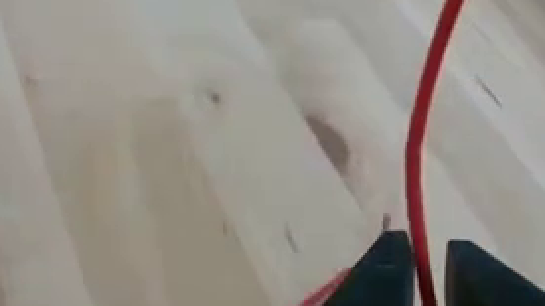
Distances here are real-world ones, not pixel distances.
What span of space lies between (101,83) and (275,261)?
8.3 centimetres

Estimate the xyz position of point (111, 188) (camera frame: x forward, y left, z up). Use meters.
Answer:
(0.190, 0.044, -0.010)

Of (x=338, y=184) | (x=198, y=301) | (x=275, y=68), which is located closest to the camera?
(x=198, y=301)

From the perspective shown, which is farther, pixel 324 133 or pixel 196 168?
pixel 324 133

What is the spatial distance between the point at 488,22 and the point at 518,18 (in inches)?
1.09

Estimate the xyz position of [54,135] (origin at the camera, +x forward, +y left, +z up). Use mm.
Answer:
(197, 62, 5)

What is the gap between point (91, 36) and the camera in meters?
0.231

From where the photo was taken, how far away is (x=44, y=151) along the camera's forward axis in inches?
7.59

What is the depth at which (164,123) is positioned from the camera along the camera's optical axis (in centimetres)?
21.3

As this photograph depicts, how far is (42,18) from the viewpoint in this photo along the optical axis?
230 millimetres

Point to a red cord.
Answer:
(427, 89)

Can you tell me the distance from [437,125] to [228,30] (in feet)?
0.301

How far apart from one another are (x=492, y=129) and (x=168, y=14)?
14.0cm

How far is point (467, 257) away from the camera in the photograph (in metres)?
0.093

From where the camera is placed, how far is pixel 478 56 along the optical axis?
0.302 meters

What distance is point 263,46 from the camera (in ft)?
0.838

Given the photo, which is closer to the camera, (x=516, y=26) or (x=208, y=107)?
(x=208, y=107)

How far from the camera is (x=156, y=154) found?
20.3 cm
